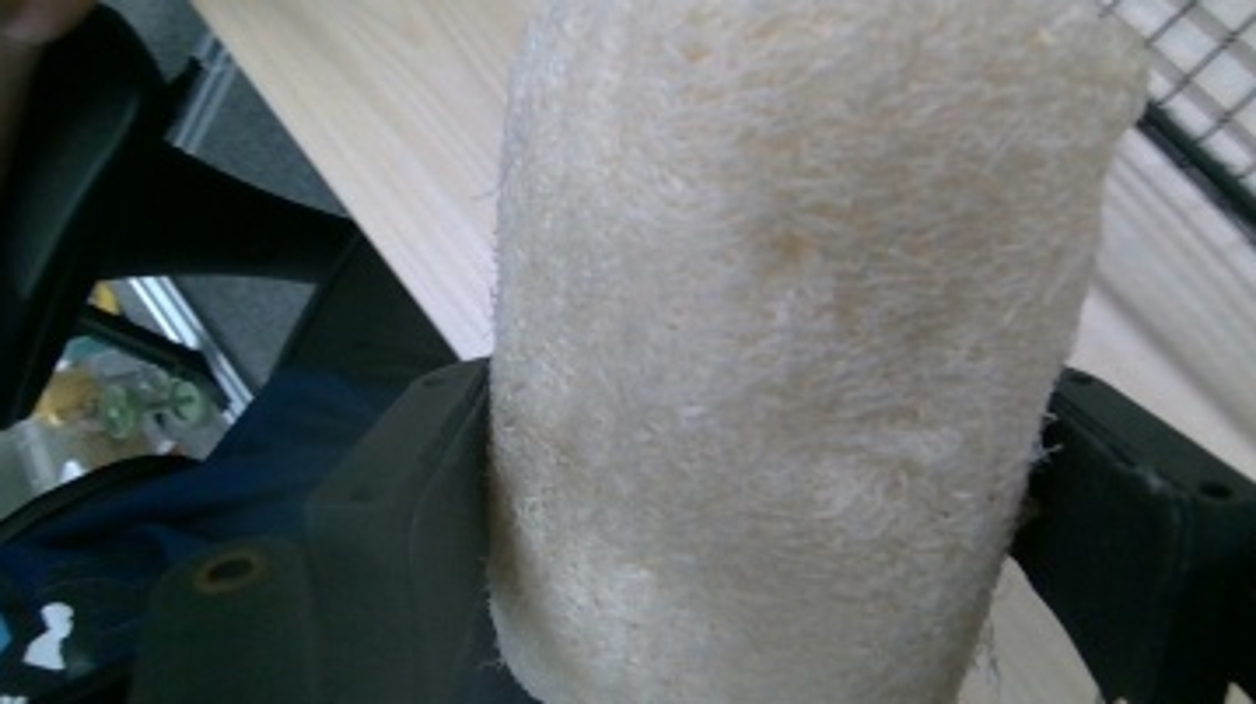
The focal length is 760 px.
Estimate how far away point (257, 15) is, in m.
0.312
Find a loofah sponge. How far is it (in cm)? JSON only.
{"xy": [816, 127], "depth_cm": 5.6}
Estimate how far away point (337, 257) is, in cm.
53.1
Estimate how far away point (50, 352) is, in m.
0.413
